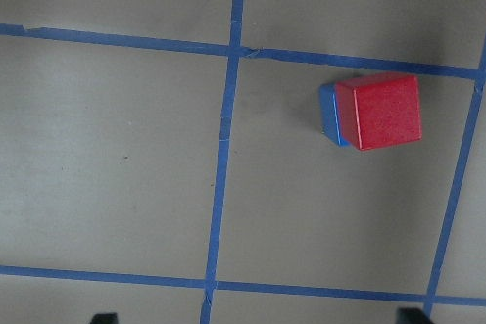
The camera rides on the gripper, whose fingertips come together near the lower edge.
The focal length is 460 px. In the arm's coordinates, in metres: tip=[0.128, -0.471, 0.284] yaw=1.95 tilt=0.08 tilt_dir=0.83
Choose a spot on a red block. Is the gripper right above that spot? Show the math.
Red block: pixel (378, 105)
Going straight down, the gripper lands at: (223, 163)
Gap right in the image ≈ 0.113 m
Gap up in the image ≈ 0.060 m
Image right, in the arm's axes = (cos(yaw), sin(yaw)) = (cos(1.95), sin(1.95)) = (-0.370, 0.929)
Image up, in the arm's axes = (-sin(yaw), cos(yaw)) = (-0.929, -0.370)
Move = gap right × image right + gap up × image up = 0.113 × (-0.370, 0.929) + 0.060 × (-0.929, -0.370) = (-0.098, 0.083) m
New position = tip + move = (0.128, -0.471) + (-0.098, 0.083) = (0.030, -0.388) m
Length of the move = √((-0.098)² + 0.083²) = 0.128 m
Lined up (within 0.02 m)? 0.128 ≥ 0.02, so no
